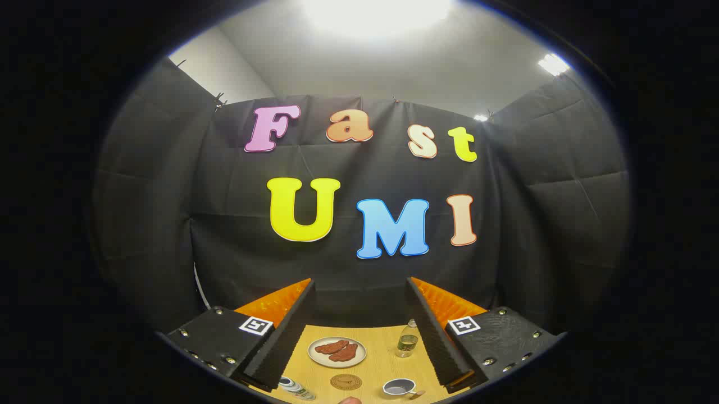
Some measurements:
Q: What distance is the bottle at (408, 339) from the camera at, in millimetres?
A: ~410 millimetres
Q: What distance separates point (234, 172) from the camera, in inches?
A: ~26.7 inches
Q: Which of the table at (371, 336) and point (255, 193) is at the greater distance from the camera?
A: point (255, 193)
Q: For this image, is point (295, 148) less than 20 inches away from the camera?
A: no
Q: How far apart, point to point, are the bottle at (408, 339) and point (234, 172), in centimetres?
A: ~101.2 centimetres
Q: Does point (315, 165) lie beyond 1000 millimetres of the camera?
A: no
